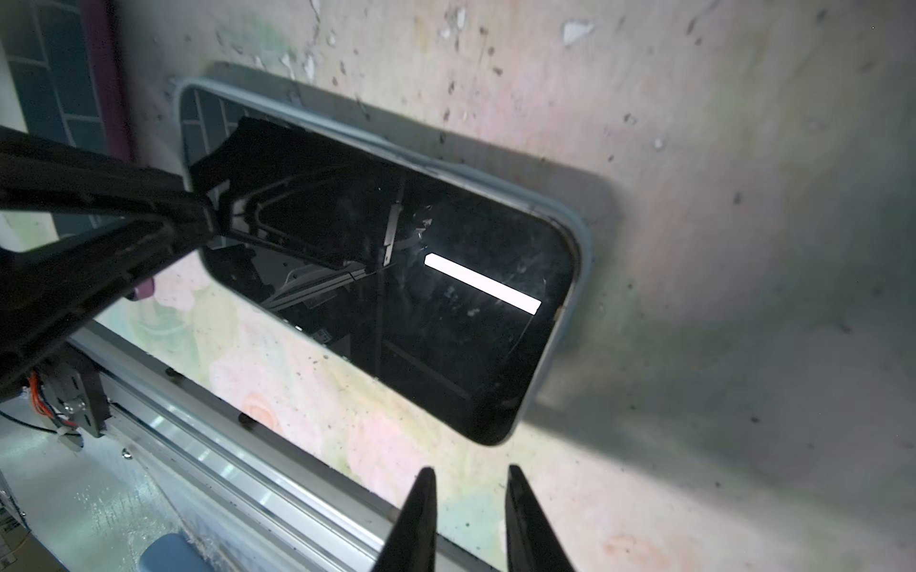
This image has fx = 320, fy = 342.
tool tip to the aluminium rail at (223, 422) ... 7.2 inches
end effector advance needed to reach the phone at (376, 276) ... 1.6 inches
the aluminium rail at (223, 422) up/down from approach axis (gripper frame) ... down by 2.6 inches
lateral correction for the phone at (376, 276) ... left
